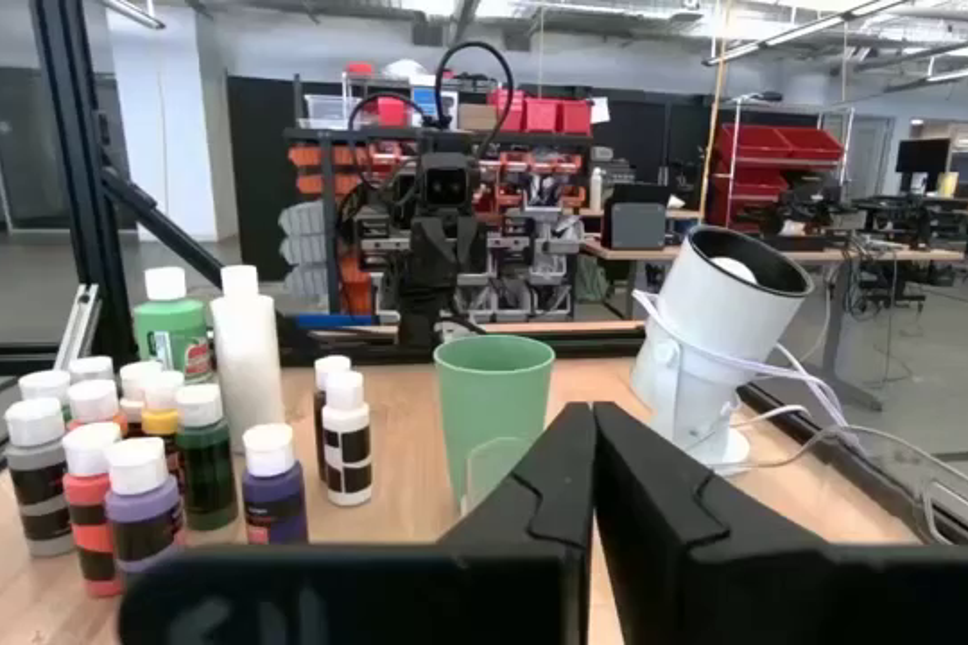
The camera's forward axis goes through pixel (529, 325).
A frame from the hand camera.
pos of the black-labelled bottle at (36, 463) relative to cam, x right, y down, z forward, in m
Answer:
(-0.306, 0.084, 0.358)
